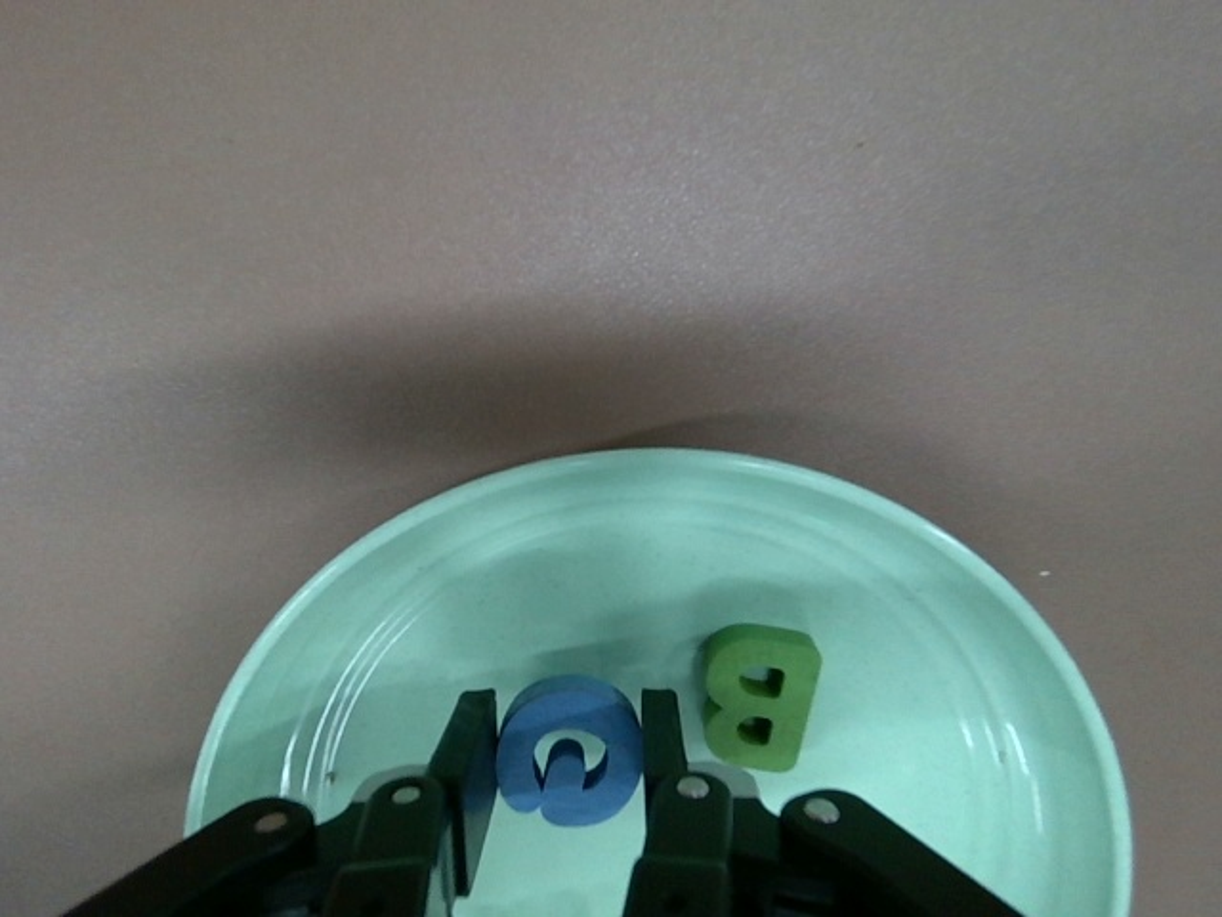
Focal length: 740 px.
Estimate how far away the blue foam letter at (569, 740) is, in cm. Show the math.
Actual span ≈ 3.1 cm
Opposite edges: (569, 675), (569, 826)
Apparent span = 826 - 675 = 151 px
Depth = focal length × actual span / apparent span = 740 × 3.1 / 151 = 15.2 cm
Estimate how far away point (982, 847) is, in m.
0.17
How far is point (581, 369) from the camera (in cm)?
15.9
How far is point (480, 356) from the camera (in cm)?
15.9
